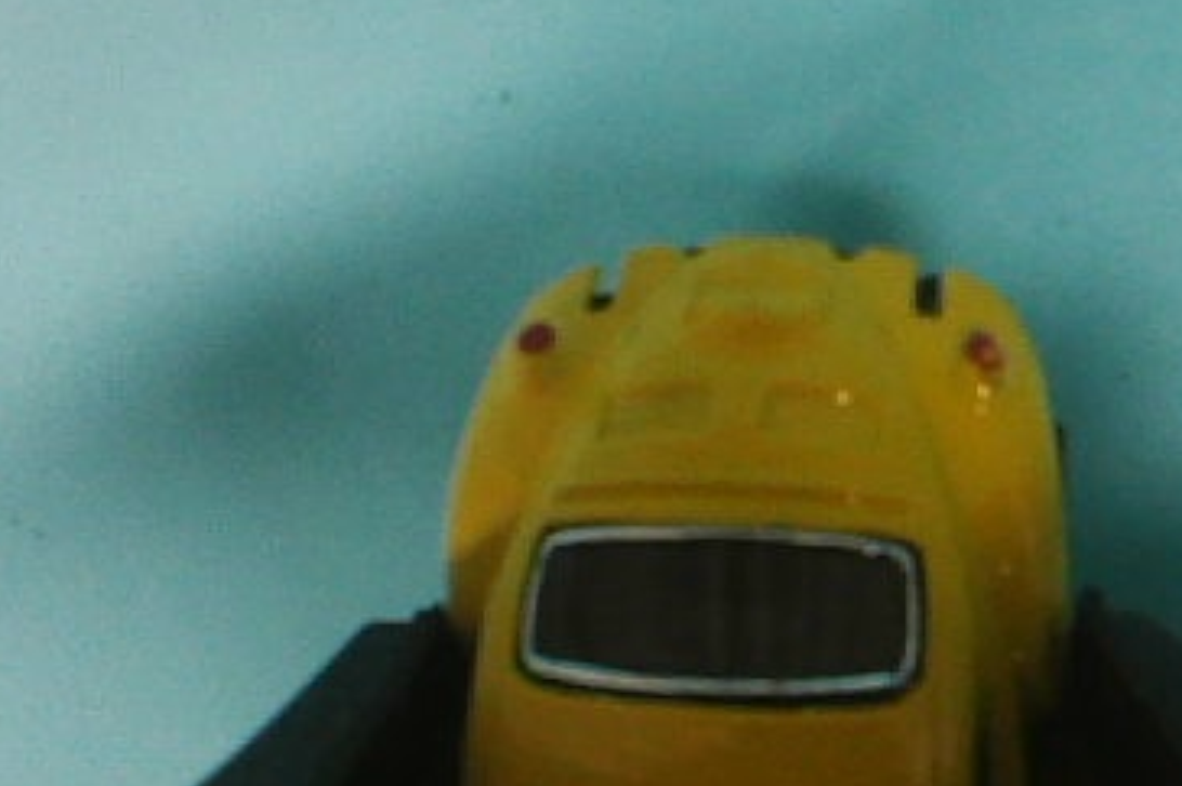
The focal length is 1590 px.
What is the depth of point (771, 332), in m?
0.115
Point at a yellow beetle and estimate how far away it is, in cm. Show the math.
Location: (761, 557)
Endpoints: (472, 722), (1031, 722)
Apparent size = 1031 - 472 = 559 px
Real size ≈ 4.0 cm
Depth = focal length × real size / apparent size = 1590 × 4.0 / 559 = 11.4 cm
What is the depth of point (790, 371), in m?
0.113
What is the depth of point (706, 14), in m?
0.153
